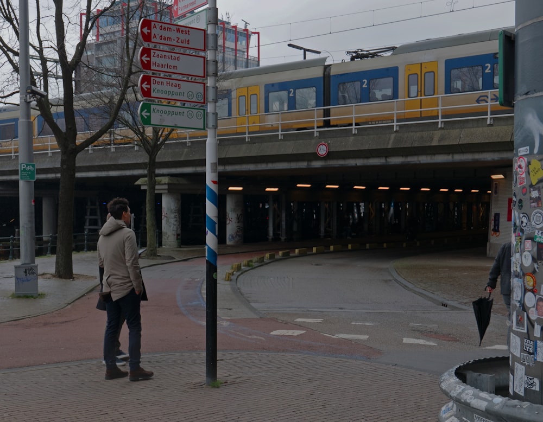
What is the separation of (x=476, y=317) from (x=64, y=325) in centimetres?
741

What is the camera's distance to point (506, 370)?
5.15 m

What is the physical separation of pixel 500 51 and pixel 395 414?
326cm

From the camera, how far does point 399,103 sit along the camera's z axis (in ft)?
78.8

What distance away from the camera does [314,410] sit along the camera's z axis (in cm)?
583

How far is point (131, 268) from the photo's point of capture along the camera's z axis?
680 cm

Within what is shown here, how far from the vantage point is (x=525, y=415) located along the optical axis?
3906 millimetres

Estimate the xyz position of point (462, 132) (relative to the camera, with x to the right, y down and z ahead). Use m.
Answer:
(6.13, -2.52, 20.39)

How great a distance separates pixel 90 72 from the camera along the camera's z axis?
24516mm

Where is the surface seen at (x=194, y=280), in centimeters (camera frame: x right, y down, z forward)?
(-217, 197, 1795)

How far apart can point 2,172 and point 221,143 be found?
1578cm

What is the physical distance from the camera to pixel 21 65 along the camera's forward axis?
13820mm

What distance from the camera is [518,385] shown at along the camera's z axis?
425cm

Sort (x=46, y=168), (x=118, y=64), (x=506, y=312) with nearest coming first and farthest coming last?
(x=506, y=312), (x=118, y=64), (x=46, y=168)

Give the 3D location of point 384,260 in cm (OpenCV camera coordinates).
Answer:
(452, 199, 2545)

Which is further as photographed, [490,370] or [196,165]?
[196,165]

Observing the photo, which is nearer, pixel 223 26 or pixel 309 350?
pixel 309 350

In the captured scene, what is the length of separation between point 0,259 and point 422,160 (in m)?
21.7

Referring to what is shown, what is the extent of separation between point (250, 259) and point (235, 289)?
22.5 ft

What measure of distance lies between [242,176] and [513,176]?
28.5m

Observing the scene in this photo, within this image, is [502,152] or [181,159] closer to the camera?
[502,152]

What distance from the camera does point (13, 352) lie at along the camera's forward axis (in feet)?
27.9

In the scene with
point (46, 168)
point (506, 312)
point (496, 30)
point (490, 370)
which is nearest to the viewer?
point (490, 370)
